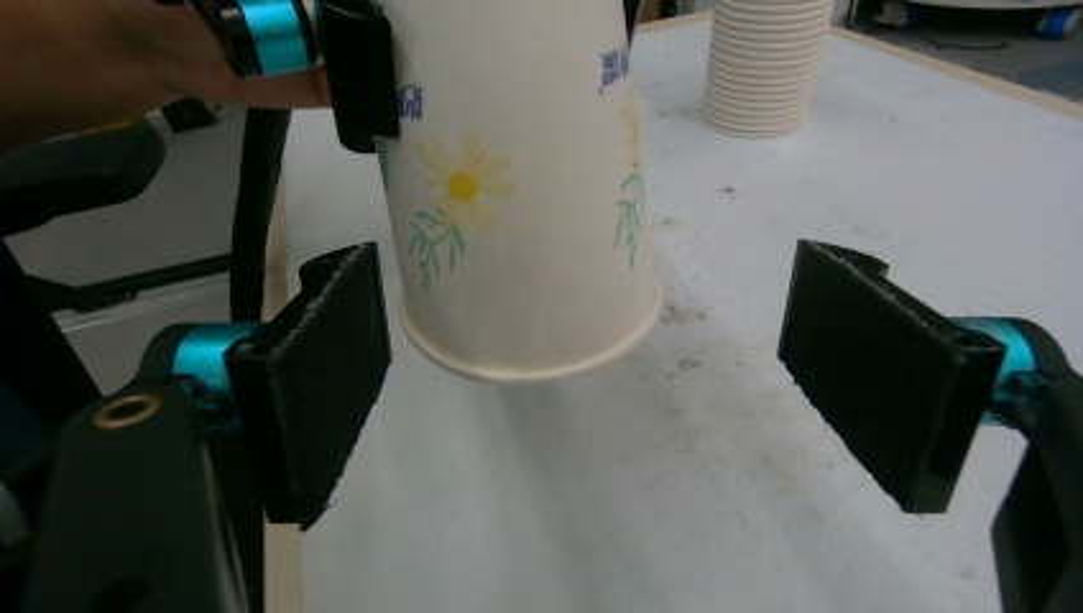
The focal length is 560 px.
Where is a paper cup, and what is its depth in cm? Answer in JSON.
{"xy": [517, 187], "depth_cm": 10.9}
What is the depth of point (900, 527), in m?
0.176
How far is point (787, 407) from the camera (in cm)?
21.4
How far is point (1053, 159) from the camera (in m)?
0.326
